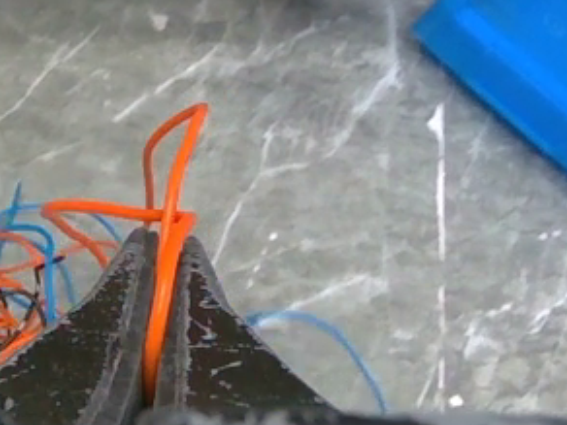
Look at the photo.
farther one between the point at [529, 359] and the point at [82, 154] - The point at [529, 359]
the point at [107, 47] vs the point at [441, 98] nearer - The point at [107, 47]
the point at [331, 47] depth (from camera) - 501 mm
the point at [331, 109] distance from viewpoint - 486 mm
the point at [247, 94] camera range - 467 mm
